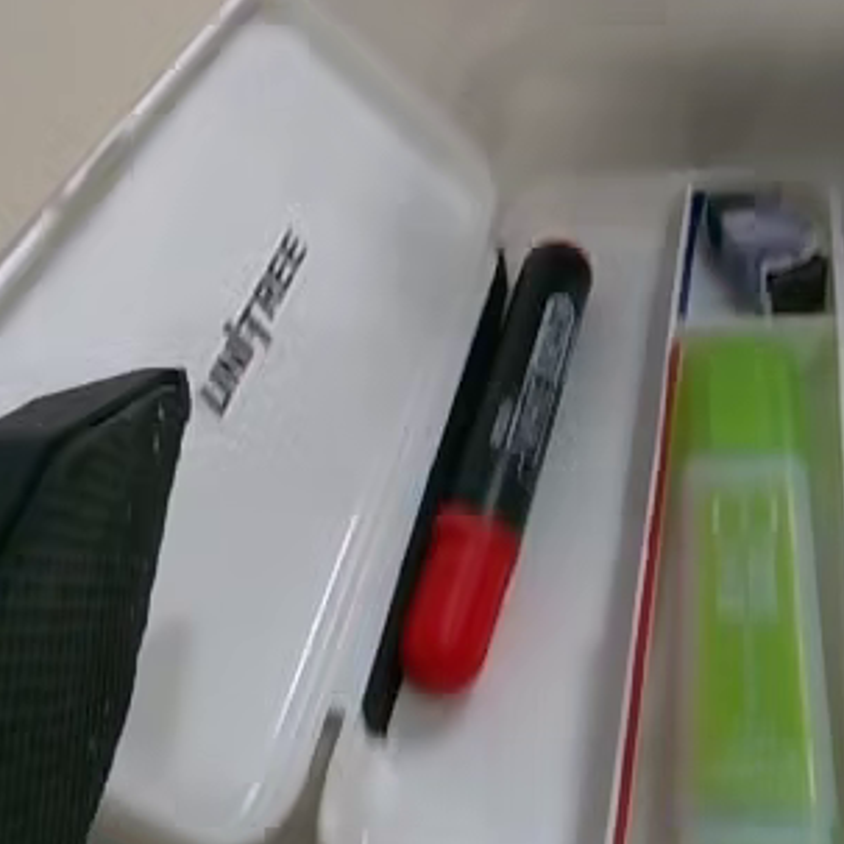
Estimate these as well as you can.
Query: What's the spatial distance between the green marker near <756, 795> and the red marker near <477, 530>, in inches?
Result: 2.8
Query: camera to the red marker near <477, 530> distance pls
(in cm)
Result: 21.5
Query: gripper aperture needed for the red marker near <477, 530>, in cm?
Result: 1.6
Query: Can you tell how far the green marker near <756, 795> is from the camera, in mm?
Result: 175
